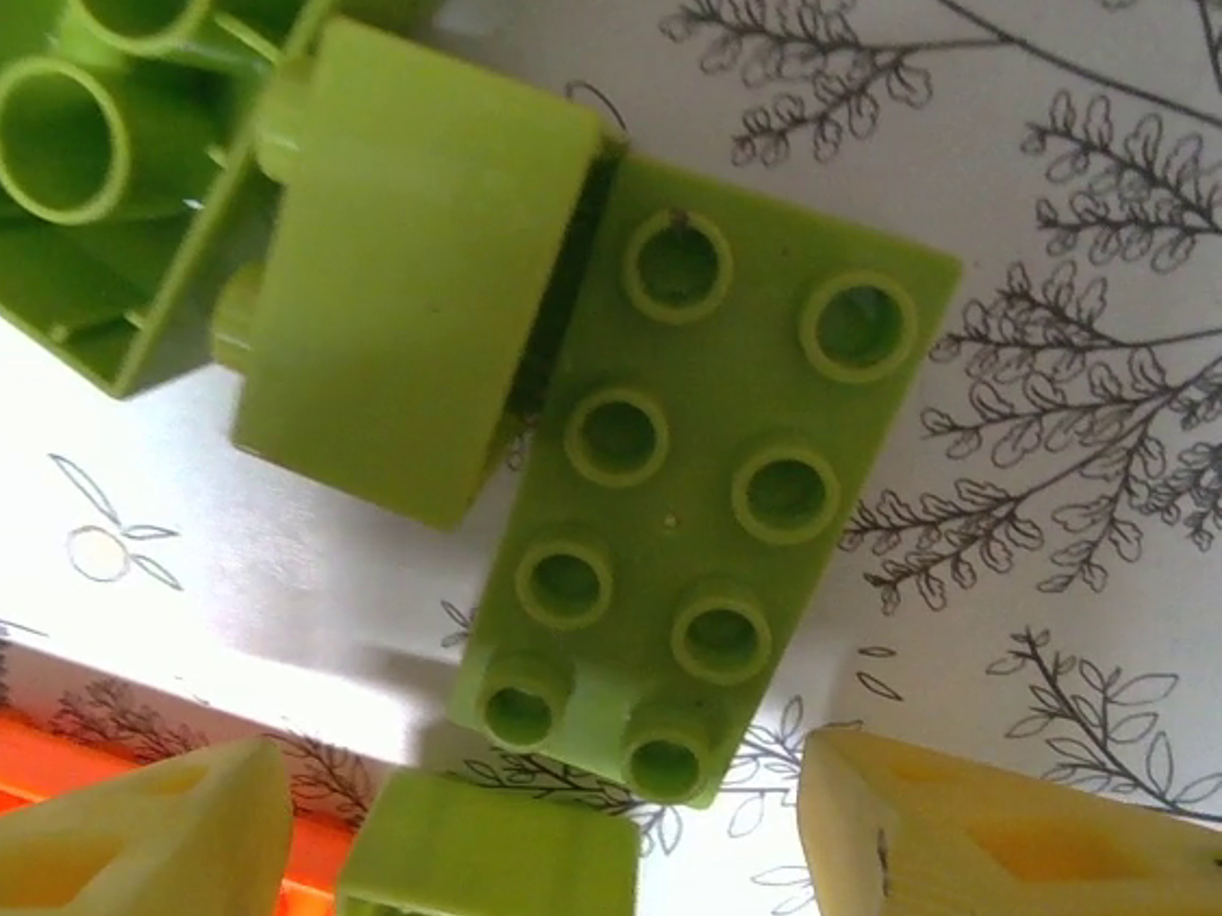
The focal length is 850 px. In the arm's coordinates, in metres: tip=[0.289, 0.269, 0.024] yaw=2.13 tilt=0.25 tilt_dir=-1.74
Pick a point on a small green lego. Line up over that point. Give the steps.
Small green lego: pixel (482, 895)
Going straight down, the gripper lands at: (545, 770)
Error right in the image ≈ -0.004 m
Error up in the image ≈ -0.009 m
Image right, in the arm's axes = (cos(yaw), sin(yaw)) = (cos(2.13), sin(2.13)) = (-0.531, 0.848)
Image up, in the arm's axes = (-sin(yaw), cos(yaw)) = (-0.848, -0.531)
Move = error right × image right + error up × image up = -0.004 × (-0.531, 0.848) + (-0.009) × (-0.848, -0.531) = (0.010, 0.001) m
Target = tip + move = (0.289, 0.269) + (0.010, 0.001) = (0.299, 0.270) m
Length of the move = √(0.010² + 0.001²) = 0.010 m
Lined up before moving (within 0.02 m)? 0.010 < 0.02, so yes
